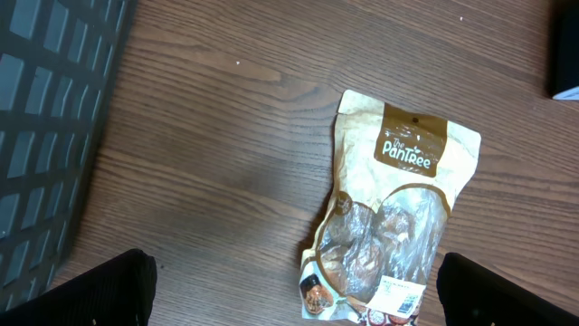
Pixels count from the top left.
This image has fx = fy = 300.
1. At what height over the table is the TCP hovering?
20.4 centimeters
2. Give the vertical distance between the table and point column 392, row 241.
3.2 centimeters
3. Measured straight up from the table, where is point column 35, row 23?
13.2 centimeters
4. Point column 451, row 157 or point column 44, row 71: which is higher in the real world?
Point column 44, row 71
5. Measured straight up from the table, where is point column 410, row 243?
3.1 centimeters
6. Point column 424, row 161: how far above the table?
2.2 centimeters
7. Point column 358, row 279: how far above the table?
3.5 centimeters
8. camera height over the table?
29.7 centimeters
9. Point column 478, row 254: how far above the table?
0.0 centimeters
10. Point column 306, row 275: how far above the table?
2.2 centimeters
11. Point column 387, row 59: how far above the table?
0.0 centimeters
